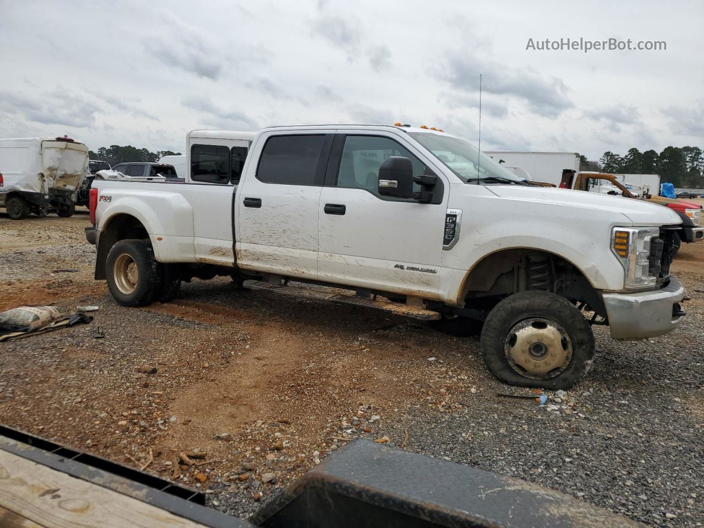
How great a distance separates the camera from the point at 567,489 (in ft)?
9.82

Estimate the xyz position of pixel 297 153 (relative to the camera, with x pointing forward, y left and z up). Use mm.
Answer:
(5746, 549, 1112)

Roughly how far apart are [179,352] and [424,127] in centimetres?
316

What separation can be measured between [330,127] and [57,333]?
3312 mm

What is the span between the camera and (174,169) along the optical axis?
19969 millimetres

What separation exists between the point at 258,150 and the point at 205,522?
496cm

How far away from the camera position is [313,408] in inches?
157

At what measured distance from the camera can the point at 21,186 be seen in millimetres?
17688

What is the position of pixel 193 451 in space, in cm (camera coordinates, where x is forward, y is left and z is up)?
(334, 92, -110)

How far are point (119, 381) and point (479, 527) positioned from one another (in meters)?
3.63

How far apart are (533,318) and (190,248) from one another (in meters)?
3.74

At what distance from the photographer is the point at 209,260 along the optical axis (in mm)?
6230

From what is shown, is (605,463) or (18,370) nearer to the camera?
(605,463)

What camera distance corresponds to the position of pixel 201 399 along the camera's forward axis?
4.10 meters

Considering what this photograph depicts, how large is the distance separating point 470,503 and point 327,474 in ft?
1.25

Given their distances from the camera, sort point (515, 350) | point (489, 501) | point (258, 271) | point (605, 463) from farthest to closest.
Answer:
point (258, 271) → point (515, 350) → point (605, 463) → point (489, 501)

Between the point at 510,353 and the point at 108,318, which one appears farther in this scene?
the point at 108,318

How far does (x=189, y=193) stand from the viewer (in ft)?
20.5

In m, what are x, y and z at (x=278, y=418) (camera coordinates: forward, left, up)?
(3.83, 0.49, -1.03)

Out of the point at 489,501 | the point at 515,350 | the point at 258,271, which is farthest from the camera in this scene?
the point at 258,271

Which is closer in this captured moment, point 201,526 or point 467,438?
point 201,526

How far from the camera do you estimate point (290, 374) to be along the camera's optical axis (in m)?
4.63

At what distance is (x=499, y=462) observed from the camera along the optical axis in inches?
129
